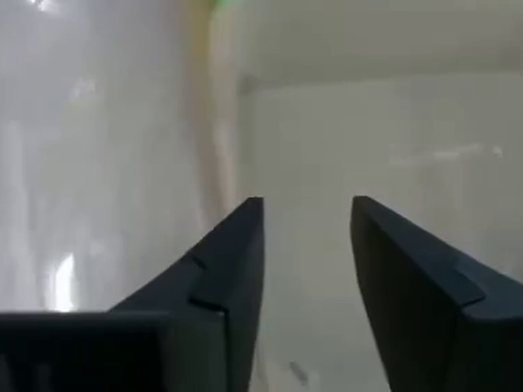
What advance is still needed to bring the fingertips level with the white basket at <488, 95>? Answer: 7.2 in
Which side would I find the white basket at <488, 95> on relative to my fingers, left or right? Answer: Right
